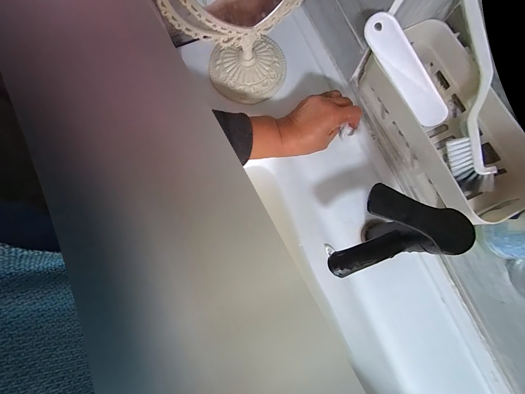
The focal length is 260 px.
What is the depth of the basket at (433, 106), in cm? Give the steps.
Opposite edges: (437, 20), (471, 221)
Physical size ≈ 26.9 cm
Apparent size = sqrt((471 - 437)^2 + (221 - 20)^2) = 204 px
Distance from the camera = focal length * physical size / apparent size = 260 * 26.9 / 204 = 34.3 cm
